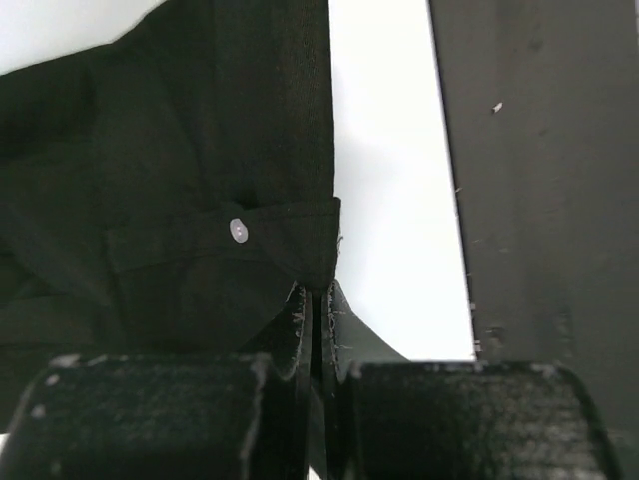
When you look at this picture and think about how far things are from the camera, which would you say is nearer, the point at <63, 367> or the point at <597, 381>? Answer: point at <63, 367>
When you look at this picture and think about how far things are from the camera, which would you say is nearer, the point at <405, 250> or the point at <323, 265>? Answer: point at <323, 265>
When you look at this picture and think about how far things are from the camera, which would you say is nearer, the point at <163, 414> or the point at <465, 157>? Answer: point at <163, 414>
Give me the range from the camera to the point at <401, 348>. [inches] Digits only. Answer: 10.6
Estimate the distance that separates the point at <597, 381> and the point at <323, 265>. [inches] Digits only. Answer: 9.4
Measure the point at <63, 367> to the point at <405, 250>, straight line. [inches] Digits only. Answer: 9.5
